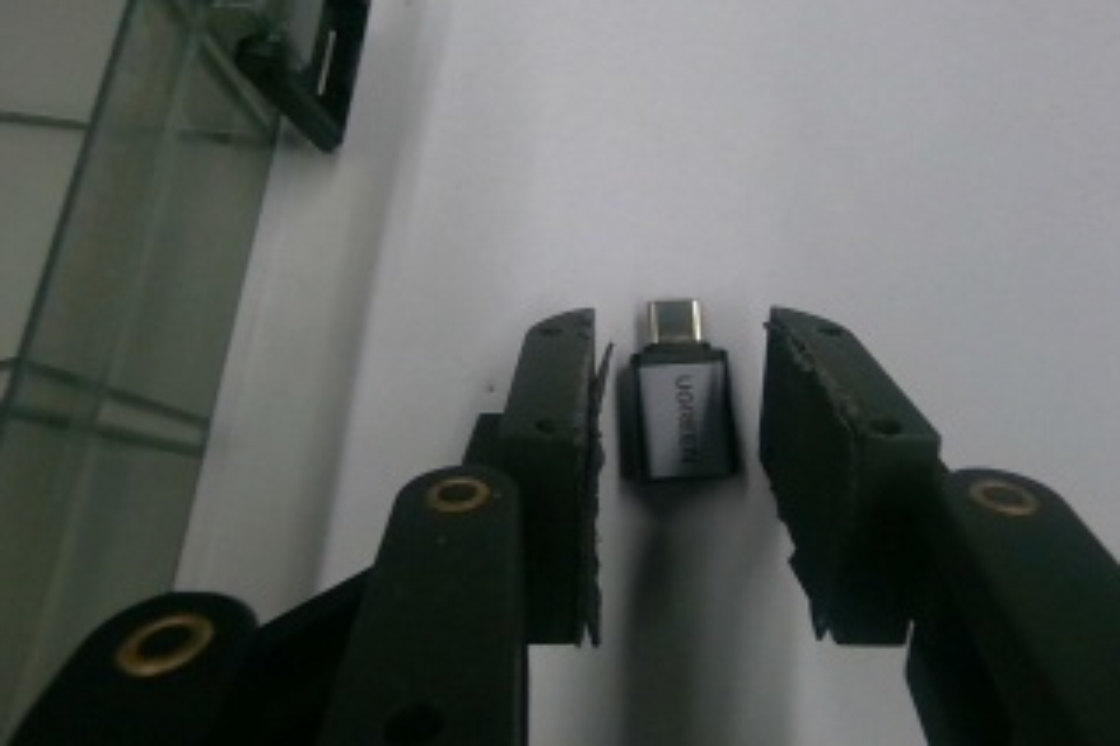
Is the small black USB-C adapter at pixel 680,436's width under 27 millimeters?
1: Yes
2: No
1
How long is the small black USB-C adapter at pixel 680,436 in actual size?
27 millimeters
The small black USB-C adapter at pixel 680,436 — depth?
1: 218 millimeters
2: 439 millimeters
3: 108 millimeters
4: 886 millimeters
3
